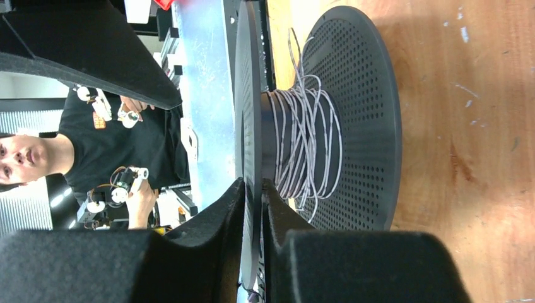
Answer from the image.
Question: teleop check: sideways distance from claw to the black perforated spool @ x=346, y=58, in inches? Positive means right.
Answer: 2.2

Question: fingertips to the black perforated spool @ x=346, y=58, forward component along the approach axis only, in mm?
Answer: 69

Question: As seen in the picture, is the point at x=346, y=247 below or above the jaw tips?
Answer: below

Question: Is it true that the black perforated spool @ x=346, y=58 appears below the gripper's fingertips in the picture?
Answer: no

